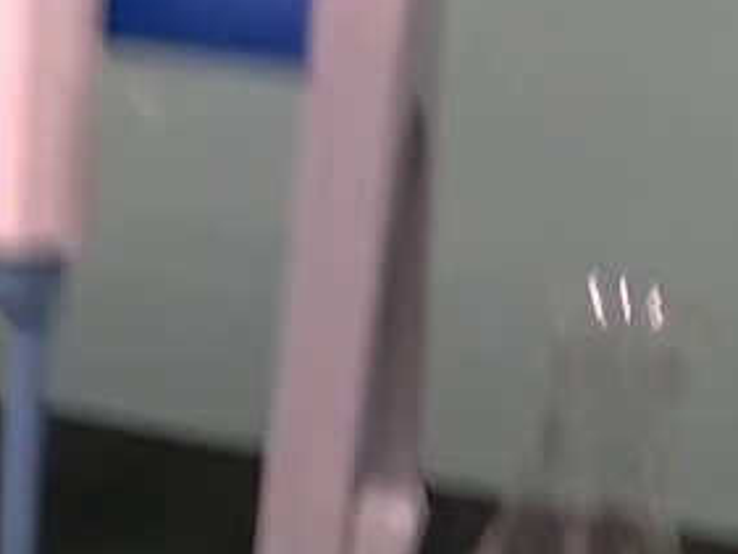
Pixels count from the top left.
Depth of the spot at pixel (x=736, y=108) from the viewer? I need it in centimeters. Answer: Roughly 58.1 cm from the viewpoint.
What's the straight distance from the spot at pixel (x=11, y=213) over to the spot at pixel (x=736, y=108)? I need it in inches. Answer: Around 18.3 in.
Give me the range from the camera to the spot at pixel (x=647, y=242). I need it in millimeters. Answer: About 629 mm from the camera.
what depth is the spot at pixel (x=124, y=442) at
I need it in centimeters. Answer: I'd estimate 44.8 cm.
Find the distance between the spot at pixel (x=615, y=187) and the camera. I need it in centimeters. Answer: It's about 62.0 cm away.
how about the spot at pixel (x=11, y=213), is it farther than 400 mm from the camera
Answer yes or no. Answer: no
